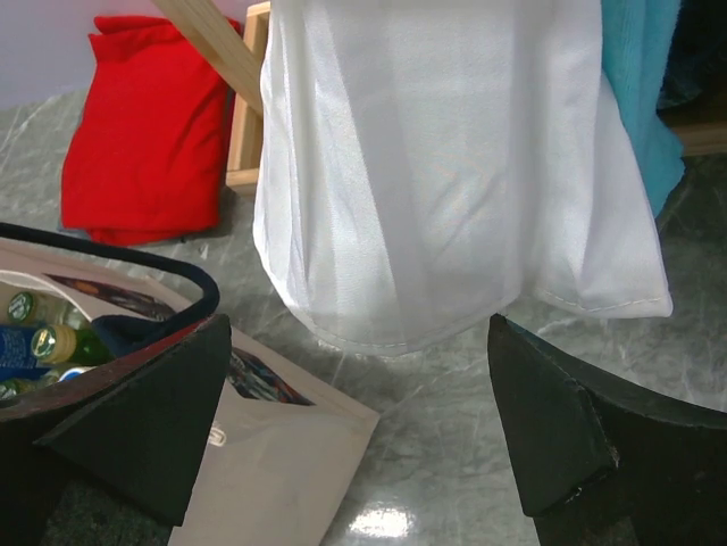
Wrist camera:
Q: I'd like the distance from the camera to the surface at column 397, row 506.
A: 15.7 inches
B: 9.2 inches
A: A
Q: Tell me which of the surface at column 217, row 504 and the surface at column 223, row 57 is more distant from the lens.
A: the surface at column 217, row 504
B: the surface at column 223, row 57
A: B
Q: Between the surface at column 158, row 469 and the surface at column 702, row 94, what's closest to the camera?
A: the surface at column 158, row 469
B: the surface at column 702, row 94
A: A
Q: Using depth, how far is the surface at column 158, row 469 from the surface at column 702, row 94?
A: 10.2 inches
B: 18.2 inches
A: B
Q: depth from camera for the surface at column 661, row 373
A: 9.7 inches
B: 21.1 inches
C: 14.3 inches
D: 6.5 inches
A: C
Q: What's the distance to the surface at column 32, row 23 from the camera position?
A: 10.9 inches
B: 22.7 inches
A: B
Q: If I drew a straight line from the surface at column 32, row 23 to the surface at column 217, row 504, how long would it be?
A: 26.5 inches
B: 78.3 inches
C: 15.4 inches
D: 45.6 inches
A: A
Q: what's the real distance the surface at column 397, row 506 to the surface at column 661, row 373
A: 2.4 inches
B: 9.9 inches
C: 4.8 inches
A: B
